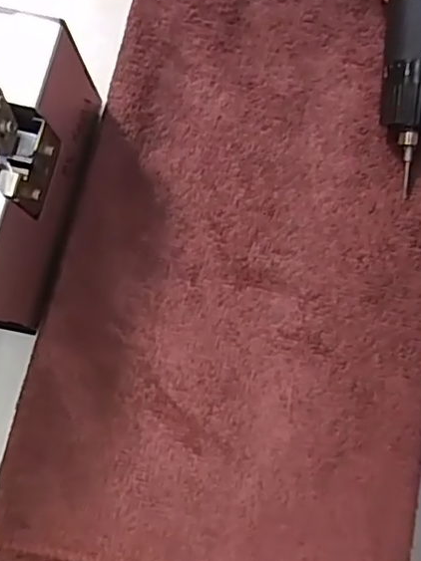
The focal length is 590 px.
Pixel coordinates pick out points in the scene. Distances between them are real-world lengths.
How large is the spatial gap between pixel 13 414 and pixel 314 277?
0.159 meters

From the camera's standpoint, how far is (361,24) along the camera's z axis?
318 mm

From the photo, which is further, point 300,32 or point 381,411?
point 300,32

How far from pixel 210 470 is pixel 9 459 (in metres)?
0.092

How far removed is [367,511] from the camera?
0.276m

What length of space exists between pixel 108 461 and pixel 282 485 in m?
0.082

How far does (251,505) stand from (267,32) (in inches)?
9.69

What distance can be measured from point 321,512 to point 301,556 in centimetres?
2.1

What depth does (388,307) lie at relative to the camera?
0.957 ft

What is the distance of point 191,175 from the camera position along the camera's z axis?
308 mm

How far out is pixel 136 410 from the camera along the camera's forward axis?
0.290 m

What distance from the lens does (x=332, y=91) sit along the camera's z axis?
0.313m

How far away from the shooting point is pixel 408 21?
0.891 feet

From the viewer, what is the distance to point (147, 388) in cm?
29.2

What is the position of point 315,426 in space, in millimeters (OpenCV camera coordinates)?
(52, 70, 285)

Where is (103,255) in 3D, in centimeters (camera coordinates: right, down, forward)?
(-5.2, -1.3, 29.8)

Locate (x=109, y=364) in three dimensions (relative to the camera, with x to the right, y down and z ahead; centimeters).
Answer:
(-4.7, 4.0, 29.2)

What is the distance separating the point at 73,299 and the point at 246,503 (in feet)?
0.418

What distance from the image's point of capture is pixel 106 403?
0.947 ft

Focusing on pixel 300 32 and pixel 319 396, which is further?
pixel 300 32
